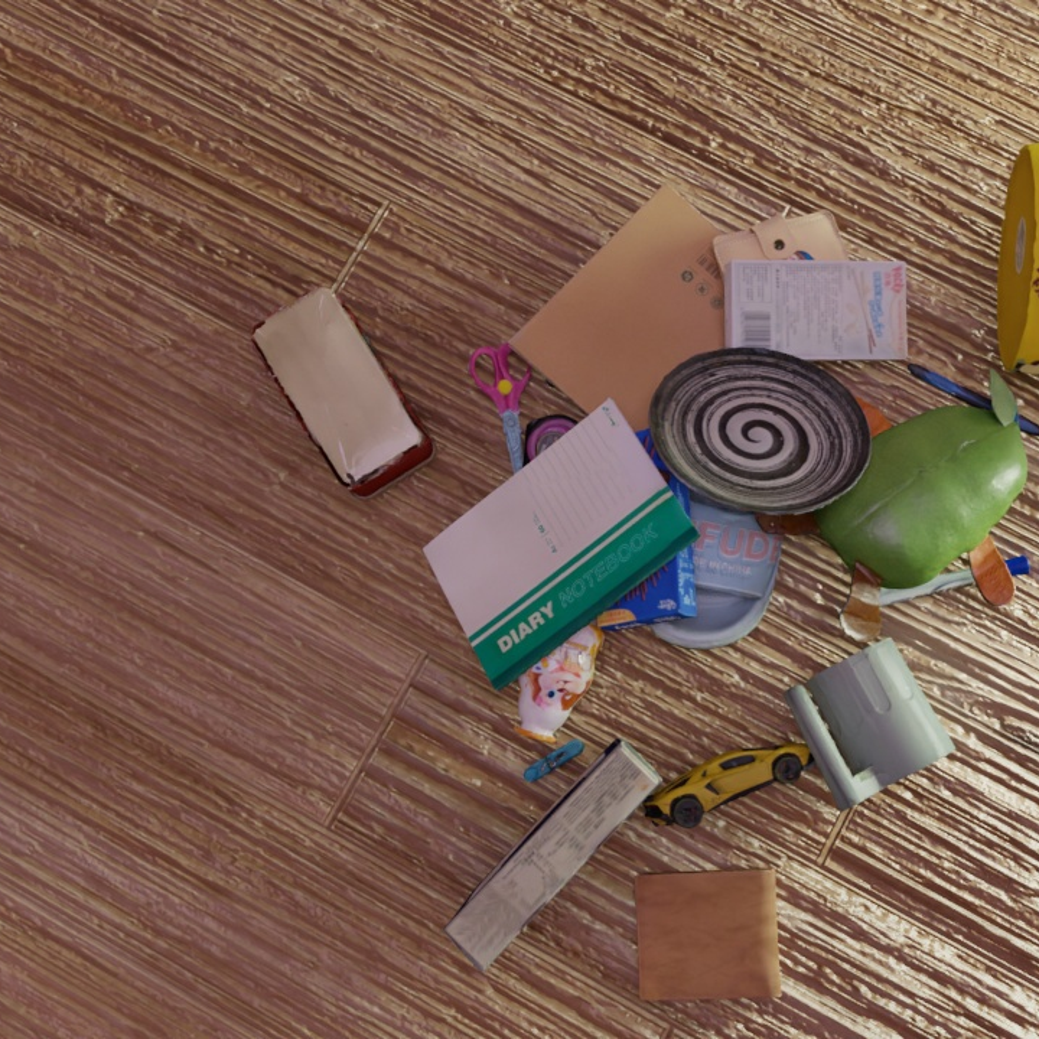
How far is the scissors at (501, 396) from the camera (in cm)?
114.4
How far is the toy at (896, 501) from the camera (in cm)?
108.4
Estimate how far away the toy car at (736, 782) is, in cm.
106.3
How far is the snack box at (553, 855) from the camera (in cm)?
100.0
